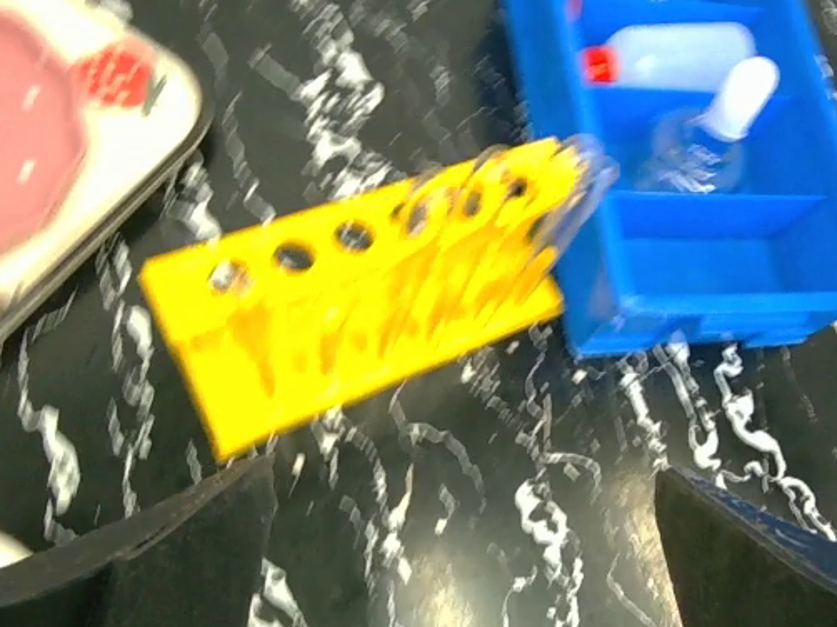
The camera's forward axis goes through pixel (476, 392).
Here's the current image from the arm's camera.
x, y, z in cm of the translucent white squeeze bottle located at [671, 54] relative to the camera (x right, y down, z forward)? (14.0, -24.3, 46.2)
